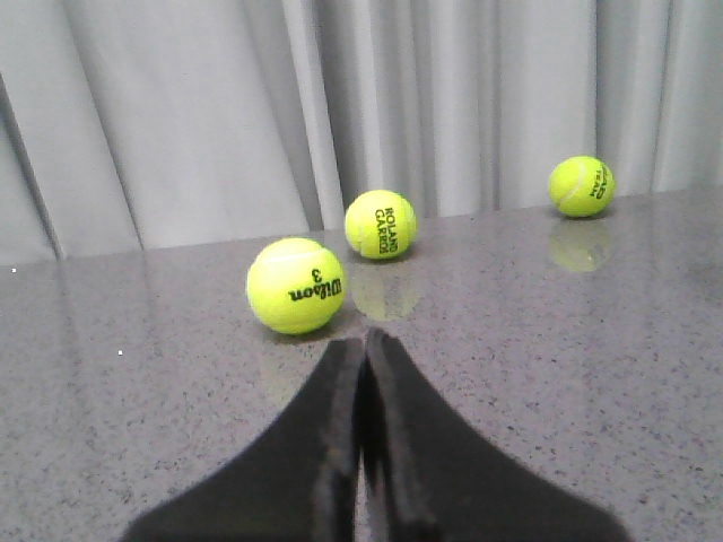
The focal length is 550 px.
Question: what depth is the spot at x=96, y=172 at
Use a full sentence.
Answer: In camera coordinates, the spot at x=96, y=172 has a depth of 62.2 cm.

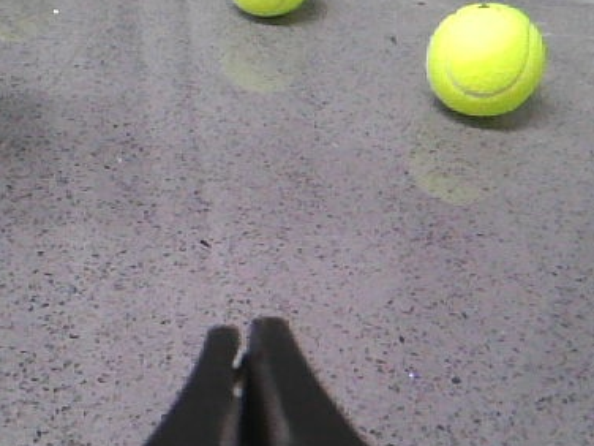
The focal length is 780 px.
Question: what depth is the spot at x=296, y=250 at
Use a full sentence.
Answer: In camera coordinates, the spot at x=296, y=250 has a depth of 36.8 cm.

